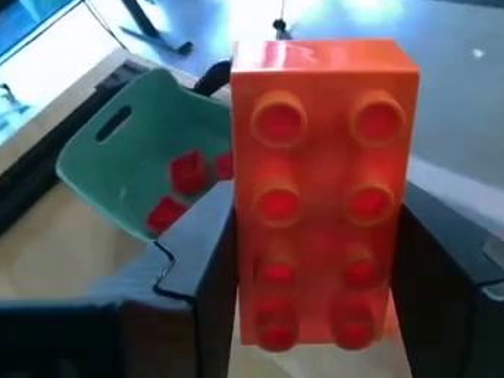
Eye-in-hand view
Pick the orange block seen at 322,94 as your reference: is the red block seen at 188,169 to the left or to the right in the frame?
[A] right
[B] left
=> [B] left
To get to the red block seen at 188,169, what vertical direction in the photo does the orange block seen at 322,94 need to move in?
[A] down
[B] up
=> [A] down
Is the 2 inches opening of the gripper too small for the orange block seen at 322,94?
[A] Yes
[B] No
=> [B] No
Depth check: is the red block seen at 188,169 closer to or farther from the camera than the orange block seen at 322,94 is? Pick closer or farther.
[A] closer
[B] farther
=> [B] farther
